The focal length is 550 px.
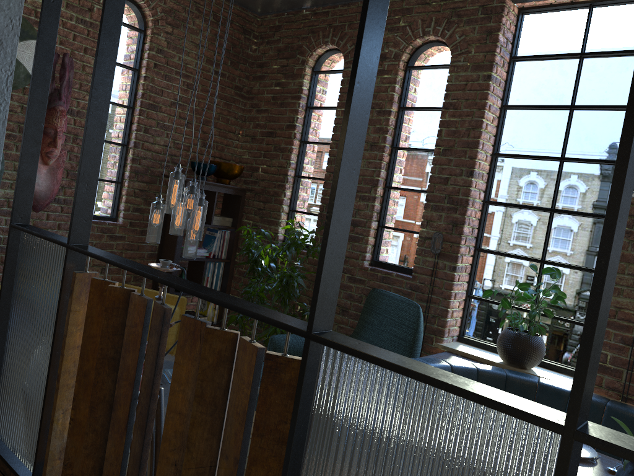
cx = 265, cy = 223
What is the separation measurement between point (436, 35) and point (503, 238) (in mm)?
1538

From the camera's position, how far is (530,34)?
3.80 m

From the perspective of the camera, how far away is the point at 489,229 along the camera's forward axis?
12.7ft

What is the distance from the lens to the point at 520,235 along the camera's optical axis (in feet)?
12.3

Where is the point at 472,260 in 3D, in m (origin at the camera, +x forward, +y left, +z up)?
(3.90, -1.48, -0.26)

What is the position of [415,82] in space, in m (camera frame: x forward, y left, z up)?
(4.20, -1.16, 1.09)

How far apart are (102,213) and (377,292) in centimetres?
228

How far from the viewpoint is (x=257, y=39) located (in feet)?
17.1

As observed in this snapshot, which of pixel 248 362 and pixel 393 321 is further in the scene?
pixel 393 321

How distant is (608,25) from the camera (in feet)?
11.4

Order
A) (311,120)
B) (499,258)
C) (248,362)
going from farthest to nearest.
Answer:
(311,120) > (499,258) > (248,362)

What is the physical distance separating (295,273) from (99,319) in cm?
296

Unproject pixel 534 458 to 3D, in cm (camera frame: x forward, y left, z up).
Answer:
(60, -30, -26)

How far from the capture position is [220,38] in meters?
4.92

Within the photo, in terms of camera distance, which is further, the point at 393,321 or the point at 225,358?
the point at 393,321

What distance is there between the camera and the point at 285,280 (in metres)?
4.03

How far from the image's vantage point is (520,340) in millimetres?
3367

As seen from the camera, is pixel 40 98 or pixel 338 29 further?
pixel 338 29

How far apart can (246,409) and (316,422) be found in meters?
0.12

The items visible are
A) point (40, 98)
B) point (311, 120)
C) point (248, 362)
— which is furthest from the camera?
point (311, 120)

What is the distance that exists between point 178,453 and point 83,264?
53 centimetres

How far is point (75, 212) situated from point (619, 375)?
3131 millimetres

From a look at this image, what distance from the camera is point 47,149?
3811mm
